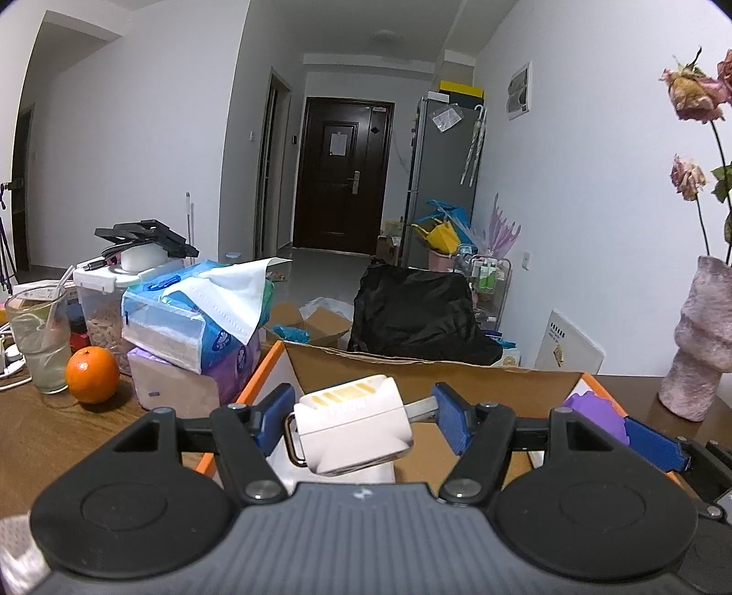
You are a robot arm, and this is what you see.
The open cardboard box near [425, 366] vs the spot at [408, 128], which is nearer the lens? The open cardboard box near [425, 366].
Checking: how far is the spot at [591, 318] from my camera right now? 100.6 centimeters.
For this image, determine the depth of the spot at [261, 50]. 226.2 centimeters.
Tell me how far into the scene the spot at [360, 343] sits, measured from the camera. 107.0 centimeters.
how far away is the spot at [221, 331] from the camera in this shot 26.1 centimeters.
